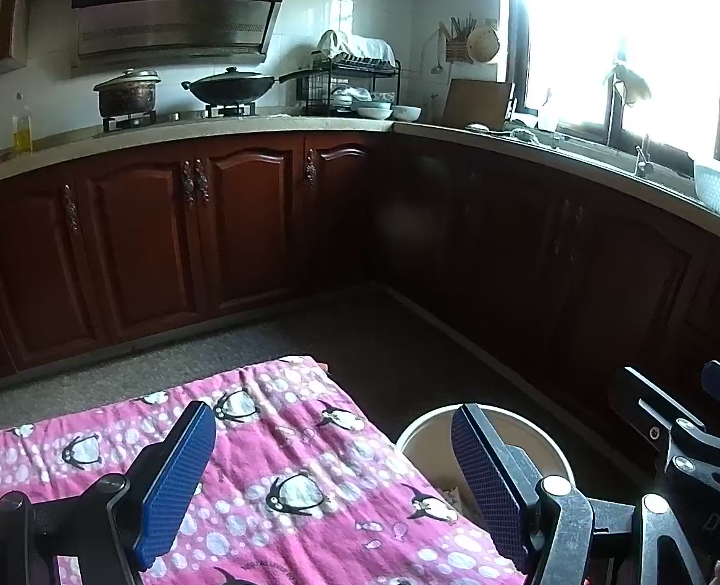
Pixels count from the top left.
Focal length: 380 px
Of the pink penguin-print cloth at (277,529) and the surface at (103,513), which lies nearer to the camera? That's the surface at (103,513).
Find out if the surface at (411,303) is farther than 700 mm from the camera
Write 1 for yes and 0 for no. 1
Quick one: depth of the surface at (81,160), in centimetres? It's about 86.3 cm away.
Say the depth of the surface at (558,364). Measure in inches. About 42.7 in from the camera.
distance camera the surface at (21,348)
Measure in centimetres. Roughly 92.5 cm from the viewpoint.
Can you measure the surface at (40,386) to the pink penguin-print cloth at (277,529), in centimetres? I get 129.6 cm.
